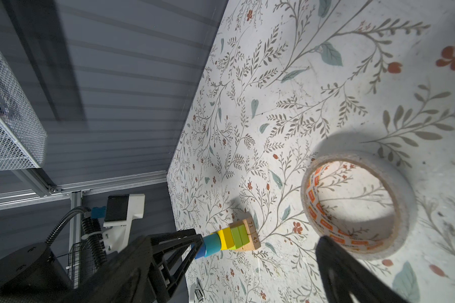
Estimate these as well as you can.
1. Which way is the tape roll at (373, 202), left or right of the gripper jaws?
right
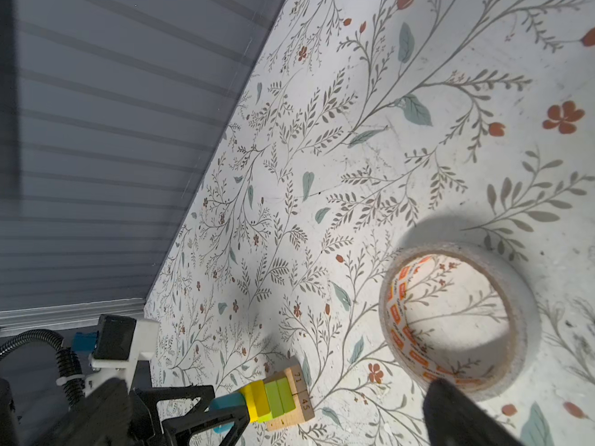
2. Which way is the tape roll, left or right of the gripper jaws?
right
